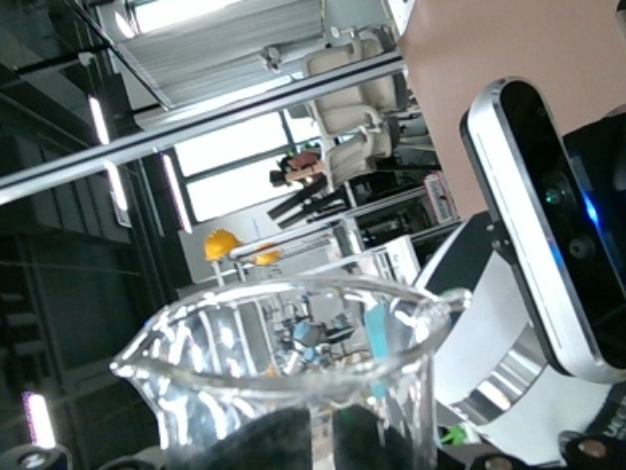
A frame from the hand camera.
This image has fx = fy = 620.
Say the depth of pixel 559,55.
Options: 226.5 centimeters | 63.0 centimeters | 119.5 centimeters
63.0 centimeters
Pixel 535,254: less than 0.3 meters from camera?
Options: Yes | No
Yes
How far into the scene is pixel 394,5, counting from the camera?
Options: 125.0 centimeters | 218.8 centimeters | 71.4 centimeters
125.0 centimeters
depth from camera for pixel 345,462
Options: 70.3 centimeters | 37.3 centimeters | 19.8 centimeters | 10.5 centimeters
10.5 centimeters
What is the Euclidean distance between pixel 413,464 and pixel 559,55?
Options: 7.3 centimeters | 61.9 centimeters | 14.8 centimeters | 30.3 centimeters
61.9 centimeters
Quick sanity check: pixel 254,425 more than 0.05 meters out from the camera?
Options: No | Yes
Yes
